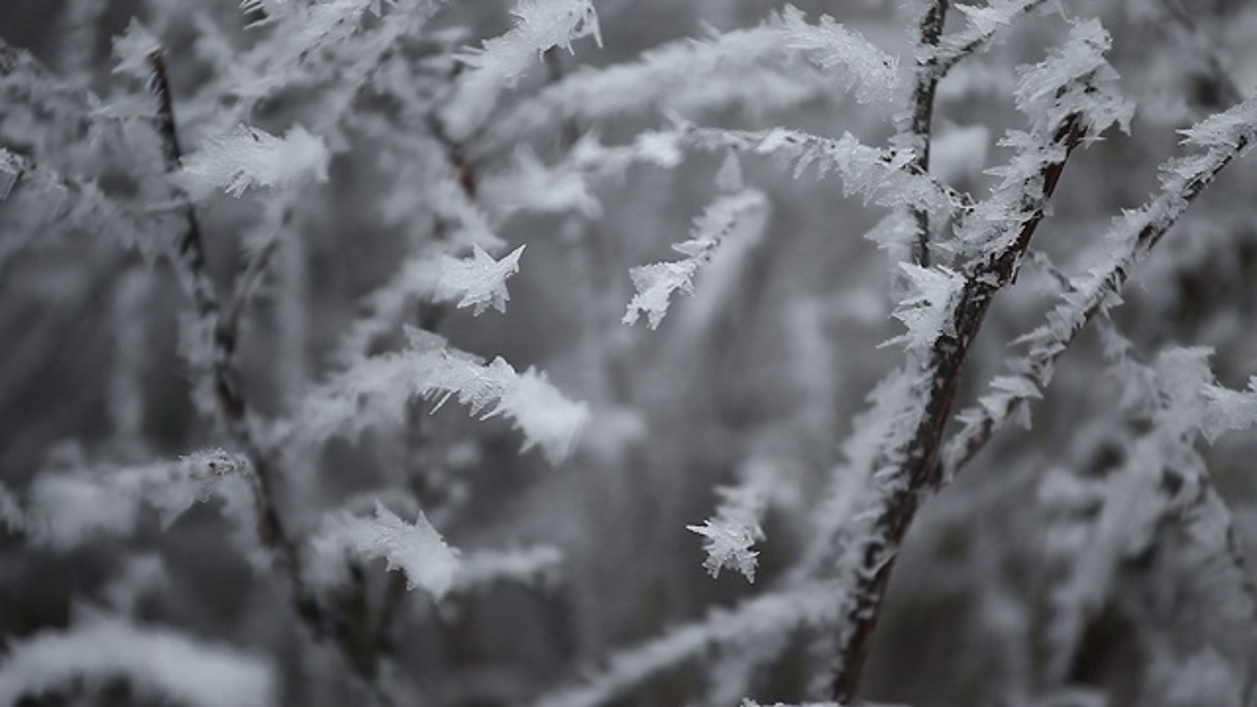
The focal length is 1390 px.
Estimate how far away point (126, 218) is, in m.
0.278
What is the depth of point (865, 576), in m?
0.265
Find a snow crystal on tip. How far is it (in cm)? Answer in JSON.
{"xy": [254, 162], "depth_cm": 24.4}
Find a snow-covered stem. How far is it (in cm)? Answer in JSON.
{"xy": [837, 158], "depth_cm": 23.6}
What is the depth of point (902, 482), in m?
0.254
